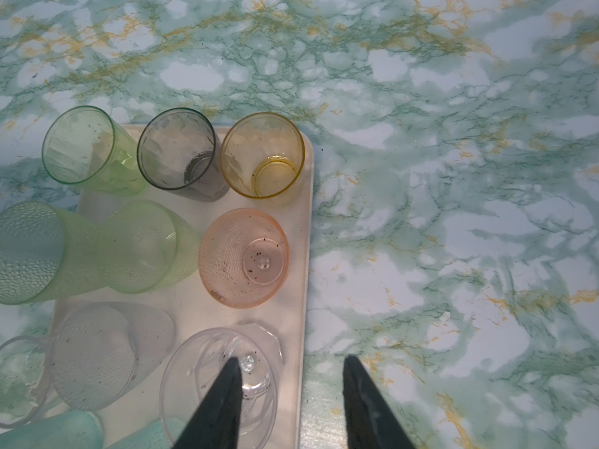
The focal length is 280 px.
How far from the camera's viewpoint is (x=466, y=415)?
0.859 feet

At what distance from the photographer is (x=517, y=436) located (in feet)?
0.84

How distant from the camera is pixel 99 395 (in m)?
0.21

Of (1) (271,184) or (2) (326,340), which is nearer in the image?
(2) (326,340)

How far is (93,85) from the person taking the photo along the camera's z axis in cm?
35.7

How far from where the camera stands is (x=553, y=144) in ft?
0.97

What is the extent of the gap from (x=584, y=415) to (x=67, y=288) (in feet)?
1.48

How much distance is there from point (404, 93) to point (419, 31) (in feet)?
0.26

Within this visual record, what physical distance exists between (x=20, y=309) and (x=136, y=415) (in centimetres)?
18.2

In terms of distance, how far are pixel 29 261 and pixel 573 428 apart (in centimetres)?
46.7

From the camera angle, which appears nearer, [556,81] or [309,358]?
[309,358]

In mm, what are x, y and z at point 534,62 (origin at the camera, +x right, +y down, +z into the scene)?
(262, -170, 314)

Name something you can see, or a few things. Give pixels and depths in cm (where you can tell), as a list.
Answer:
- cream tray (303,272): 29.0 cm
- clear faceted glass (252,374)

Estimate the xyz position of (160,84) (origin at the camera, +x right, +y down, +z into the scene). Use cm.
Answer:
(-17.9, -17.1, 34.9)

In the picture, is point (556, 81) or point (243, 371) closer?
point (243, 371)

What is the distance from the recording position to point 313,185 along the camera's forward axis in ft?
1.01

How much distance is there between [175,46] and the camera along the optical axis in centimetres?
35.7

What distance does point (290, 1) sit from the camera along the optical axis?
1.161 feet
